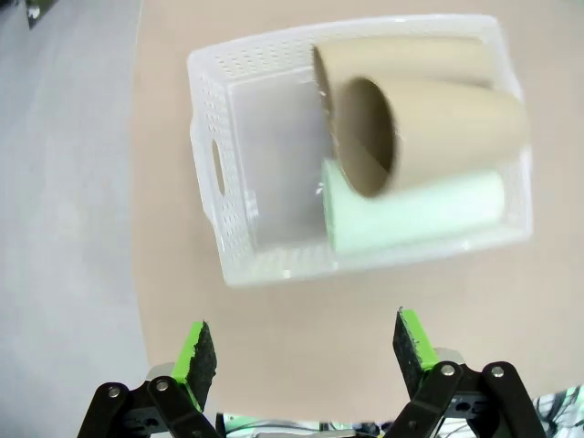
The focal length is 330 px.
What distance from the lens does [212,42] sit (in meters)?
0.33

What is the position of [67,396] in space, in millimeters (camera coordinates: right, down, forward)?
(-1044, 820, 1202)

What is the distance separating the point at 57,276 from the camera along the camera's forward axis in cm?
113.0

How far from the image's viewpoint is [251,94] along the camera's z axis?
338 mm

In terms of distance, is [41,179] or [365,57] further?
[41,179]

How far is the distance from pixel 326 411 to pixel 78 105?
1.32 m

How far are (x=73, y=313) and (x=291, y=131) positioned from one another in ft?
4.20

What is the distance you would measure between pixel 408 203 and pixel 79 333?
4.613 feet

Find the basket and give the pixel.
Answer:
(212,165)

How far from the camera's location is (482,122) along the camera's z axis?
190 mm

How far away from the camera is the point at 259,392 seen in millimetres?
378

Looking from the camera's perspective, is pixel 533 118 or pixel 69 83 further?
pixel 69 83

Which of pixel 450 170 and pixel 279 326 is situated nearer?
pixel 450 170

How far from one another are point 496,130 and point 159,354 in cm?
42.0

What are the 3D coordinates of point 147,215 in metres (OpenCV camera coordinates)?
(-0.155, -0.012, 0.353)

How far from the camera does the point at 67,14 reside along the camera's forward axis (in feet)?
3.43

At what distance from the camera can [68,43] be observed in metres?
1.06

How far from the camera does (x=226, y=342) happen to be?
370mm

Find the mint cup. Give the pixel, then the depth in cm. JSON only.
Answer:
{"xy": [415, 209], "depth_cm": 23.7}
